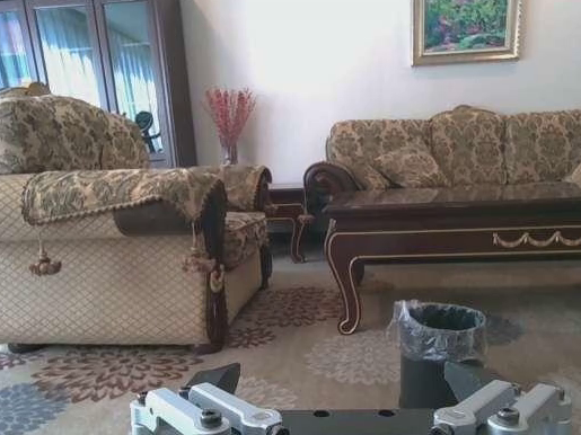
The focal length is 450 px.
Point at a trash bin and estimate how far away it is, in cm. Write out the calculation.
Location: (438, 334)
Edges: (401, 353), (484, 353)
Apparent size = 484 - 401 = 83 px
Real size ≈ 20.5 cm
Depth = focal length × real size / apparent size = 450 × 20.5 / 83 = 111.1 cm
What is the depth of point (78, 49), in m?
3.26
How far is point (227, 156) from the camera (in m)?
3.52
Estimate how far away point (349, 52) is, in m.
3.42
